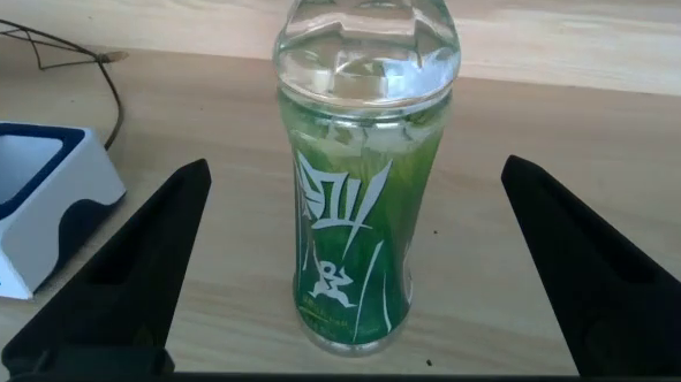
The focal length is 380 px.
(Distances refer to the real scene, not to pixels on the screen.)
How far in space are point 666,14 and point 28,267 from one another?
0.618 meters

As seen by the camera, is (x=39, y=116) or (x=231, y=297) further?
(x=39, y=116)

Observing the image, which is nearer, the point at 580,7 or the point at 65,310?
the point at 65,310

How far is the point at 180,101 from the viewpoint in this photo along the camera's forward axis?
1.531ft

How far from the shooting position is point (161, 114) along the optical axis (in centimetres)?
44.3

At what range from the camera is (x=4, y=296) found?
0.240 metres

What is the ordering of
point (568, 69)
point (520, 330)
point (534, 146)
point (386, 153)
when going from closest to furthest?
point (386, 153), point (520, 330), point (534, 146), point (568, 69)

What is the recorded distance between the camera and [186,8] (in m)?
0.544

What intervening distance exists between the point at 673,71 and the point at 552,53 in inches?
5.21

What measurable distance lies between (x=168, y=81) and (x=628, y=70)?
1.914ft

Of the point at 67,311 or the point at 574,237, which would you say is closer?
the point at 67,311

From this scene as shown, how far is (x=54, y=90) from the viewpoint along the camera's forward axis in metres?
0.498

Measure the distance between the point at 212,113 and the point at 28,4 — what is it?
1.490 feet

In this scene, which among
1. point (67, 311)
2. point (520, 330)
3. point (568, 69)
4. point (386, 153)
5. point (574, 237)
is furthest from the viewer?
point (568, 69)

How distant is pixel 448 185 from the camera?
337mm

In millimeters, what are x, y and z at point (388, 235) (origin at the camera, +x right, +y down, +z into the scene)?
(21, 19, 162)

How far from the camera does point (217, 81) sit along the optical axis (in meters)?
0.511

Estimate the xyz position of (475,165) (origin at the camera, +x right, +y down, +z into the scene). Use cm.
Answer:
(12.8, -2.5, 35.9)

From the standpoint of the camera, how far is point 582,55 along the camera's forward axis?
1.476ft

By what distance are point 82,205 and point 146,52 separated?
1.367 ft

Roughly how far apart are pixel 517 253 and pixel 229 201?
23.3cm

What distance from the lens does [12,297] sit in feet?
0.787

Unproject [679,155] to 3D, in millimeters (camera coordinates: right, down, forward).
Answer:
(326, -34, 368)
